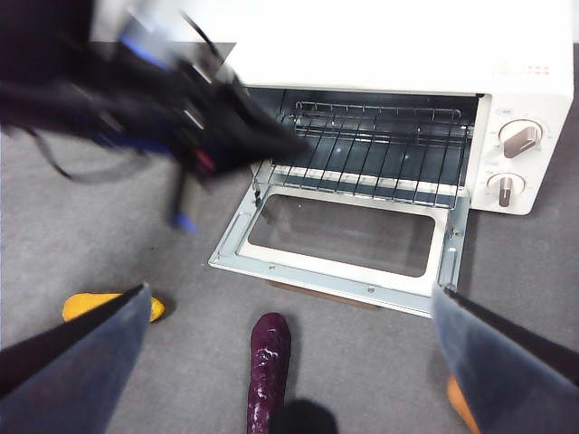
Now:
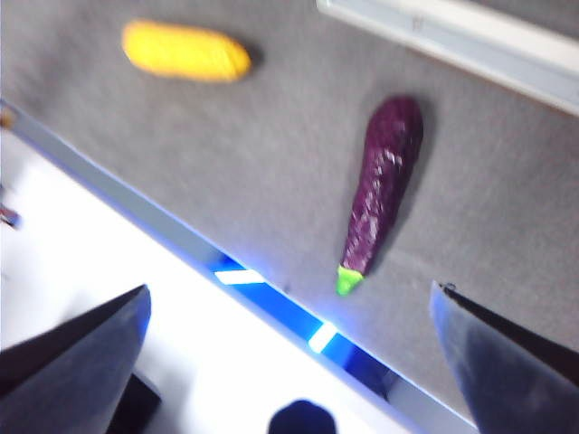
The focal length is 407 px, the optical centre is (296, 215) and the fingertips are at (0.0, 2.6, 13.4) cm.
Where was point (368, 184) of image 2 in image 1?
[257, 378]
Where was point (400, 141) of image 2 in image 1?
[274, 341]
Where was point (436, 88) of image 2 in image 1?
[295, 306]
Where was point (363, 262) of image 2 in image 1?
out of view
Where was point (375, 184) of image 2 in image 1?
[262, 377]
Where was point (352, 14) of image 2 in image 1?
[233, 265]
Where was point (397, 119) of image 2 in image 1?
[270, 327]
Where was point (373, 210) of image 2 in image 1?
[263, 397]
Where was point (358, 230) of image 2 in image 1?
[255, 417]
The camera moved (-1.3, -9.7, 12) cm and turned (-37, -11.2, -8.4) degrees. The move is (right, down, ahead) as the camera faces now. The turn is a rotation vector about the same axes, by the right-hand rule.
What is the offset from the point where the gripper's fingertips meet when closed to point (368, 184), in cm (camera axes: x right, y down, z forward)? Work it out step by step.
In image 1: (257, 378)
Lens distortion: small
Corrected for the turn = (257, 378) rotated by (37, 11.2, 8.4) degrees = (336, 103)
Parallax in y = 103 - 184 = -81 px
Pixels from centre = 103 - 215 = -112 px
Depth = (focal length × move down - pixels from centre × move ahead) / parallax = (407 × (-9.7) - (-112) × 12) / (-81) = (-3947.9 - (-1344)) / (-81) = -2603.9 / (-81) = 32.1 cm
Right of the camera = (x - centre x) × depth / focal length = (368 - 296) × 32.1 / 407 = 5.7 cm
Down from the camera = (y - centre y) × depth / focal length = (184 - 215) × 32.1 / 407 = -2.4 cm
Offset = (right, down, depth) - fingertips = (5.7, -2.4, 32.1) - (0.0, 2.6, 13.4) = (5.7, -5.0, 18.7) cm
Is that point where the fingertips would close? no
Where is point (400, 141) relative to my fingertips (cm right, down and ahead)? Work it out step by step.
In image 1: (274, 341)
Lens distortion: small
Corrected for the turn = (274, 341) rotated by (37, 11.2, 8.4) degrees = (359, 70)
Parallax in y = 70 - 141 = -71 px
Pixels from centre = 70 - 215 = -145 px
Depth = (focal length × move down - pixels from centre × move ahead) / parallax = (407 × (-9.7) - (-145) × 12) / (-71) = (-3947.9 - (-1740)) / (-71) = -2207.9 / (-71) = 31.1 cm
Right of the camera = (x - centre x) × depth / focal length = (400 - 296) × 31.1 / 407 = 7.9 cm
Down from the camera = (y - centre y) × depth / focal length = (141 - 215) × 31.1 / 407 = -5.7 cm
Offset = (right, down, depth) - fingertips = (7.9, -5.7, 31.1) - (0.0, 2.6, 13.4) = (7.9, -8.3, 17.7) cm
Is that point where the fingertips would close? no
